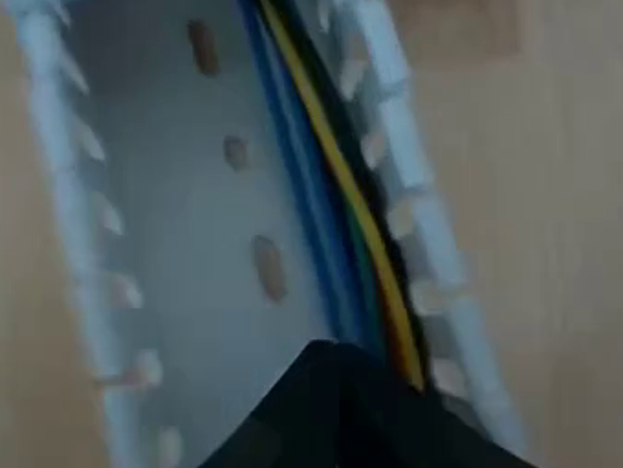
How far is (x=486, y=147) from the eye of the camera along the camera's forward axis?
13.3 centimetres

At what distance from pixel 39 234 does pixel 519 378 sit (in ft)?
0.35

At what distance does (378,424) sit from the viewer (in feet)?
0.24

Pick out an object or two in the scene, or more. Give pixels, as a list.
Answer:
- cables (327, 166)

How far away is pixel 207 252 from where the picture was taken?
12.0 cm

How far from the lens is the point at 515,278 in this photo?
129 mm

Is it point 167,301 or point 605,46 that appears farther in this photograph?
point 605,46

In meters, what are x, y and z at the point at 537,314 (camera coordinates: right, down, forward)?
(0.048, 0.017, 0.128)

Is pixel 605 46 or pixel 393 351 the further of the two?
pixel 605 46

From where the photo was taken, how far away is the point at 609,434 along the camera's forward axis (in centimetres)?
12.5

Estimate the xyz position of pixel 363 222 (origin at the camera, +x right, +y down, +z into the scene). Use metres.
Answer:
(0.009, -0.002, 0.109)

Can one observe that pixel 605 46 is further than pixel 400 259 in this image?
Yes

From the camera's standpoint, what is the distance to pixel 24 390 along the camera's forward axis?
0.396ft

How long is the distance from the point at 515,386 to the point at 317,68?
76 mm

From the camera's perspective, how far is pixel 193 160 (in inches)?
4.82

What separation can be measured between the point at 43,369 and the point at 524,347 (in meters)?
0.10

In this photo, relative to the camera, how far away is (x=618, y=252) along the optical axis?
0.434 ft

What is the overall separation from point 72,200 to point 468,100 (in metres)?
0.09
